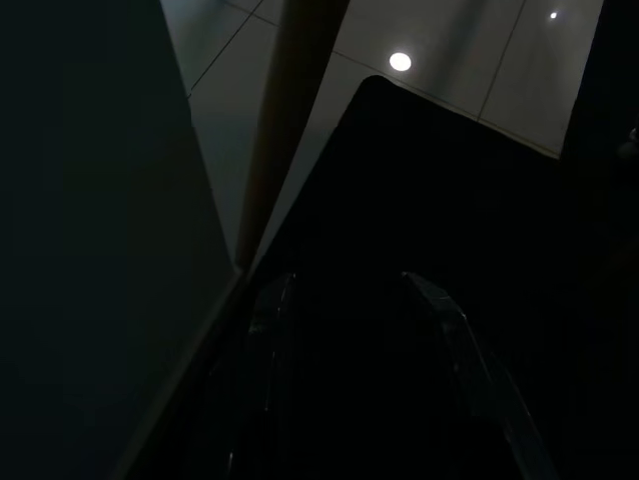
1. How far is point [228, 304] from me, looking through this camera (meters)? Tell me briefly.
The camera is separated from point [228, 304] by 0.665 m.
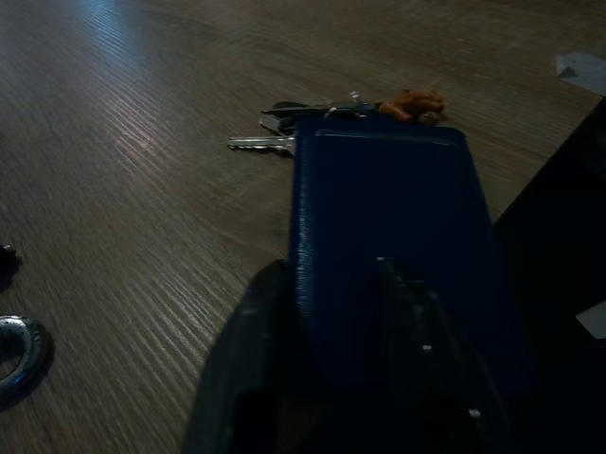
2. How far is the blue pouch seen at [388, 237] from me, looking through this camera (meters)? Tell me briefly.
The camera is separated from the blue pouch seen at [388, 237] by 0.114 m.
